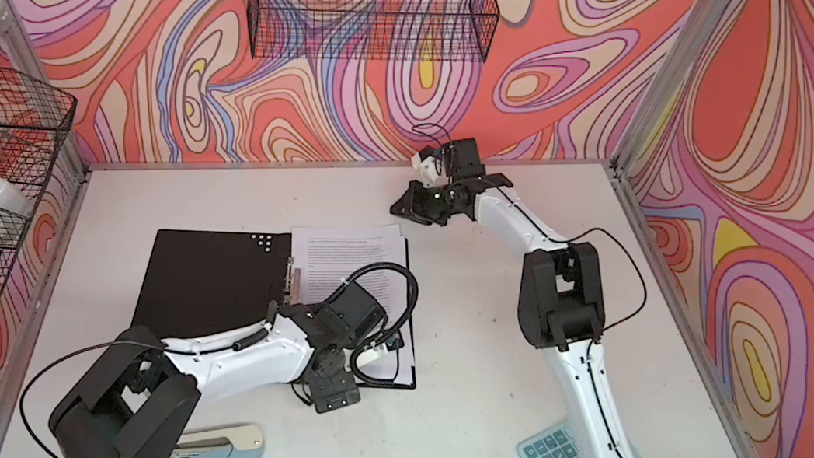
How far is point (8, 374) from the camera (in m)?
0.975
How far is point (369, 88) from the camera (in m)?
1.144
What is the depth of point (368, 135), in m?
1.238
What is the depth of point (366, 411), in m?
0.891
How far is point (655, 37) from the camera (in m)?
1.061
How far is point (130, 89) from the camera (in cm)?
113.3
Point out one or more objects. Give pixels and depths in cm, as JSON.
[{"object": "teal calculator", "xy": [551, 456], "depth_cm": 83.4}]
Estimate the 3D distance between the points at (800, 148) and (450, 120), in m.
0.582
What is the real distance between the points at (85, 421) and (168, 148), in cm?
83.8
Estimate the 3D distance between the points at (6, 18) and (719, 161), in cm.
123.2
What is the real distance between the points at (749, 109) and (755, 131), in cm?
3.8
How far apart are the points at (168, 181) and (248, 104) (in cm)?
26.0
